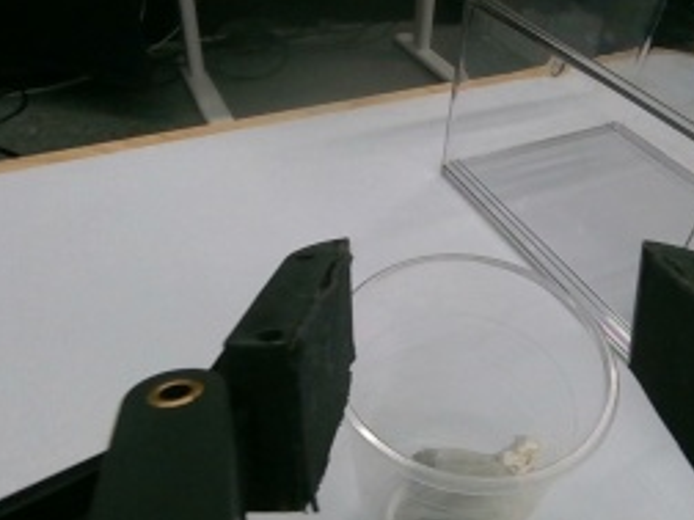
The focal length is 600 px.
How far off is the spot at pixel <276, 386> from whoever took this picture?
About 7.3 cm.
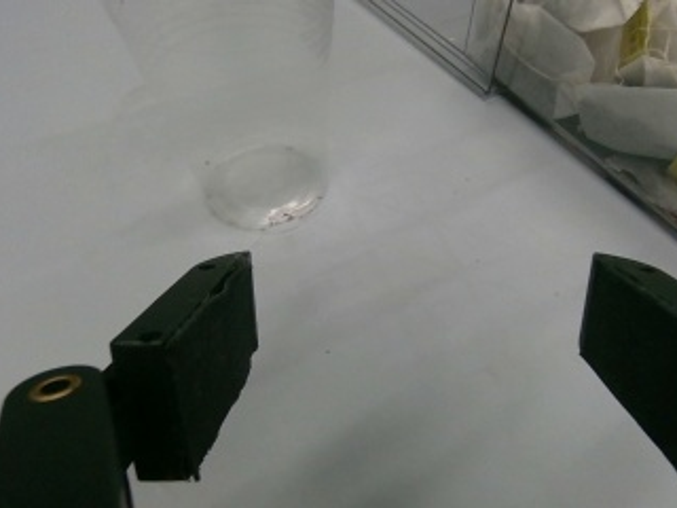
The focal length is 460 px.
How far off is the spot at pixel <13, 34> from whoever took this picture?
About 26.2 cm.
